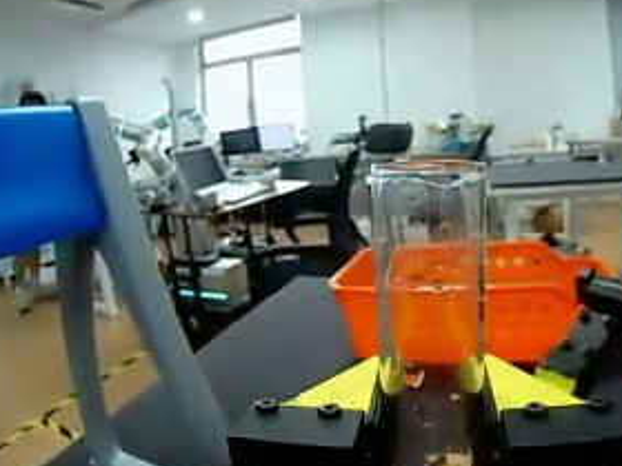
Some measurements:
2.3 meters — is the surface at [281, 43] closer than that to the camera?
no

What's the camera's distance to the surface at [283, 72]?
about 5.38 meters

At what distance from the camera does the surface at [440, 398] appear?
about 0.08 meters

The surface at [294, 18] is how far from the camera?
about 5.17 meters

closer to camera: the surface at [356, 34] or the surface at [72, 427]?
the surface at [72, 427]

